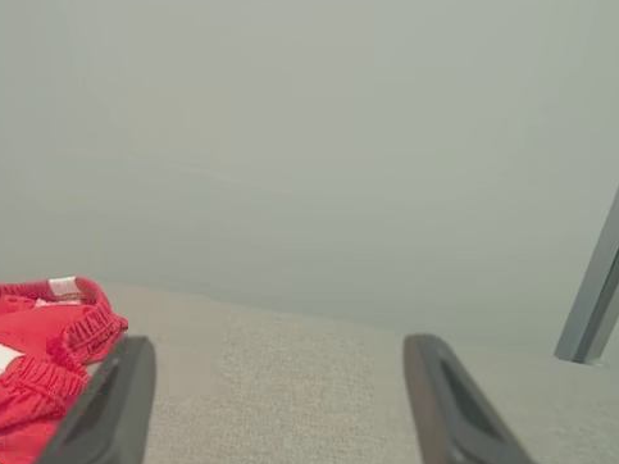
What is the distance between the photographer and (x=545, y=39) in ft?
2.306

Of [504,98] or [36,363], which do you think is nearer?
[36,363]

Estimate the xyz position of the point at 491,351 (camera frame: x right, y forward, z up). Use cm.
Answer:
(14.5, 49.7, -9.6)

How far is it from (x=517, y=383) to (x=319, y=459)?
0.631 feet

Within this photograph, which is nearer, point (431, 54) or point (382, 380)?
point (382, 380)

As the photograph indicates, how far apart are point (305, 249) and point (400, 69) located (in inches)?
9.15

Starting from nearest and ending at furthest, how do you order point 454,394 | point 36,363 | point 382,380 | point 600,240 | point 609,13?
point 454,394, point 36,363, point 382,380, point 609,13, point 600,240

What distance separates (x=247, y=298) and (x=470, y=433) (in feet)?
2.395

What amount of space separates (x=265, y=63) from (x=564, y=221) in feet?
1.287

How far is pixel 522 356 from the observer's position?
0.498 meters

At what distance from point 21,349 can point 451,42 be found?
1.834ft

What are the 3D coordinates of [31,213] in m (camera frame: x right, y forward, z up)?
(-0.346, 0.782, 0.023)

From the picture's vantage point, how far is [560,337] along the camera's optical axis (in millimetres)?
803

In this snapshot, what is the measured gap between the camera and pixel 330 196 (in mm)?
760

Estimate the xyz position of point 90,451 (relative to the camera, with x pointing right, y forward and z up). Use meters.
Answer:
(-0.027, 0.075, -0.027)

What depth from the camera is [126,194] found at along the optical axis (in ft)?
2.525

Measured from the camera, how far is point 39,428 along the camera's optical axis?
0.910ft

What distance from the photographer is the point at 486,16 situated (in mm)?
699

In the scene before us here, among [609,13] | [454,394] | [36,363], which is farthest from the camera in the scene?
[609,13]

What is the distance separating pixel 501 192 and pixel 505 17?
0.622 ft

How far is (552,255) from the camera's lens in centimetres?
77.1

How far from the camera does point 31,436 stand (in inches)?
10.66

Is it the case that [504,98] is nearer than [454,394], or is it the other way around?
[454,394]
